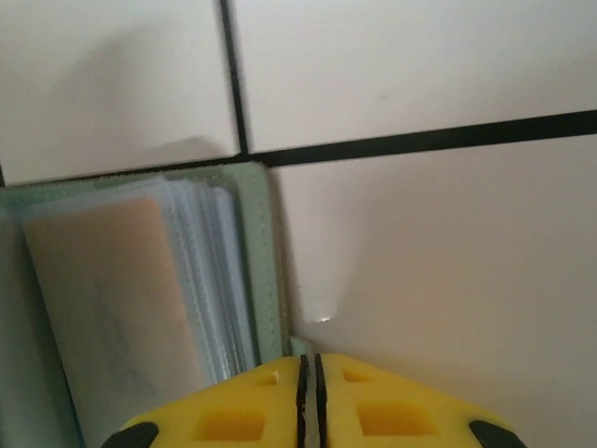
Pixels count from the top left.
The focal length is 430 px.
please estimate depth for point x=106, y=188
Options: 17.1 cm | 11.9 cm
11.9 cm
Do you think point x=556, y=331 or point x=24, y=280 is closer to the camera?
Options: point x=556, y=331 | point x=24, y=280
point x=556, y=331
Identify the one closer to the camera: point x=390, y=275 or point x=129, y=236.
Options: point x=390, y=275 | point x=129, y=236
point x=390, y=275
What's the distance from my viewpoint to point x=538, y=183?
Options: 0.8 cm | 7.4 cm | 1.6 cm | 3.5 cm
7.4 cm
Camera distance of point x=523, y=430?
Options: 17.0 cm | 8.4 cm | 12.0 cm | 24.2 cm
8.4 cm
